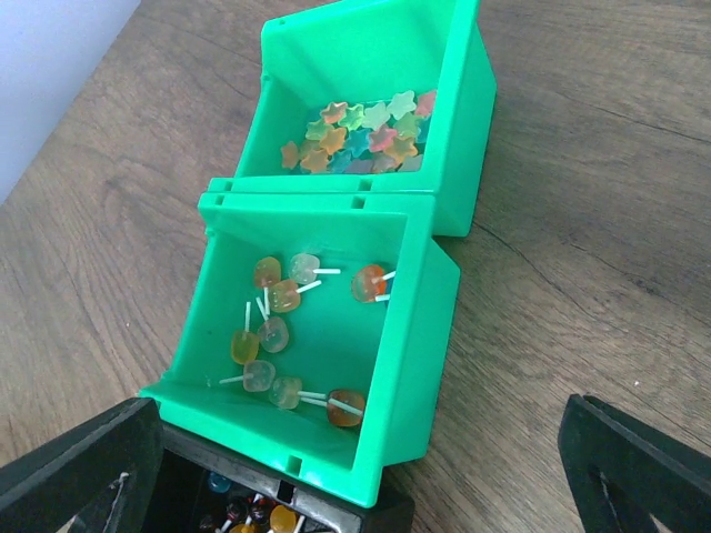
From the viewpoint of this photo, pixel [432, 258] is 203 millimetres away.
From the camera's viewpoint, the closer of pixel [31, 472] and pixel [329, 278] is pixel [31, 472].
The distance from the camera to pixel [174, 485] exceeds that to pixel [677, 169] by 51 millimetres.
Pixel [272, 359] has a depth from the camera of 283 millimetres.
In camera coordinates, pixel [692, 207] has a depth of 198 millimetres.
